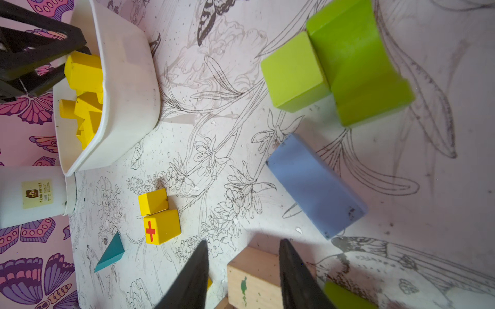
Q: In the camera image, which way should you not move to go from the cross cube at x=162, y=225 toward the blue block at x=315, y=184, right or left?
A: left
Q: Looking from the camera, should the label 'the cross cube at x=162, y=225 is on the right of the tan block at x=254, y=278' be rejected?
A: yes
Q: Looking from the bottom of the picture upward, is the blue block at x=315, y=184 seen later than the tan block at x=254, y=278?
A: yes
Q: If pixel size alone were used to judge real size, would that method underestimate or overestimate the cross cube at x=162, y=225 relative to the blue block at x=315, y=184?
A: underestimate
